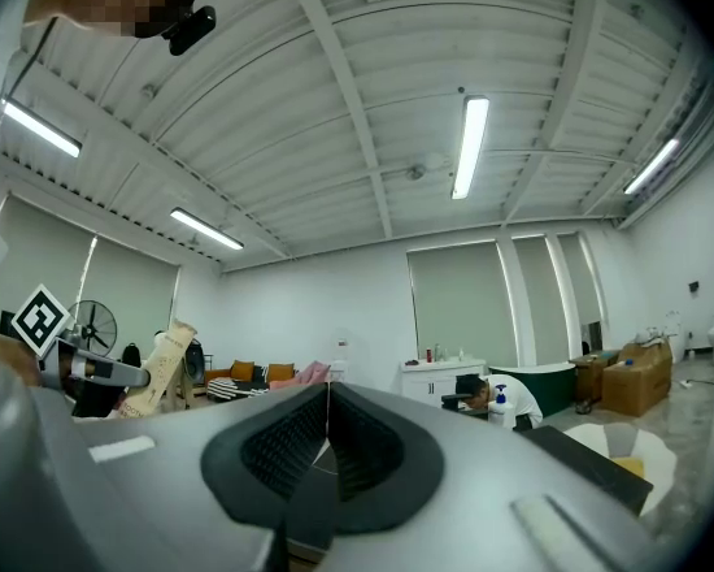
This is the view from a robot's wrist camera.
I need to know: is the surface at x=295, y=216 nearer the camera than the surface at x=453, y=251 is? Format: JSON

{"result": true}

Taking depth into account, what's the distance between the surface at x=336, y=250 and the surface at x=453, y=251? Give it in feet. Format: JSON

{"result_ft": 6.6}

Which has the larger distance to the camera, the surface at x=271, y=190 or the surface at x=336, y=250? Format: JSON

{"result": "surface at x=336, y=250"}

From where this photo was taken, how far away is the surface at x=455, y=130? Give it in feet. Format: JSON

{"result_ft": 5.0}

